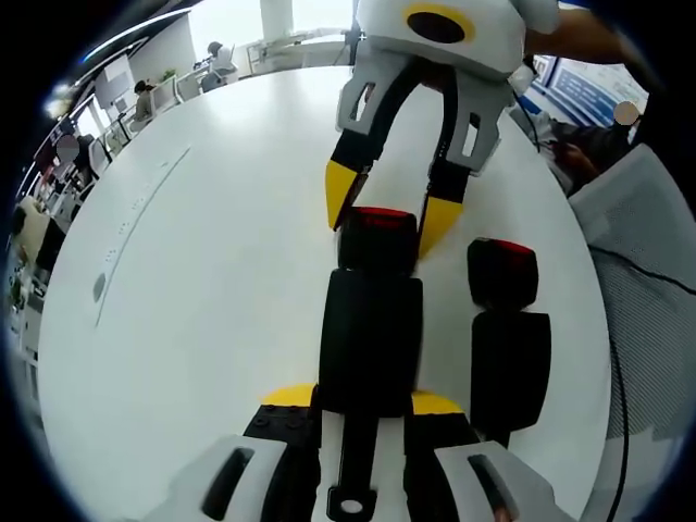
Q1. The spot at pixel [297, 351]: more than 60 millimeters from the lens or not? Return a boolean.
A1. True

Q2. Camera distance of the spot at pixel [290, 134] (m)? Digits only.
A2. 0.230

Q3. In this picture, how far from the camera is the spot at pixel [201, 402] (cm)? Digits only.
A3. 11.3

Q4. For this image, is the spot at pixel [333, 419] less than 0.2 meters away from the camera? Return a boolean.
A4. True

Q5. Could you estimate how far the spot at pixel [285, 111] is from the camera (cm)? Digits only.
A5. 26.3

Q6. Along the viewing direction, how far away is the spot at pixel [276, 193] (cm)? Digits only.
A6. 18.6

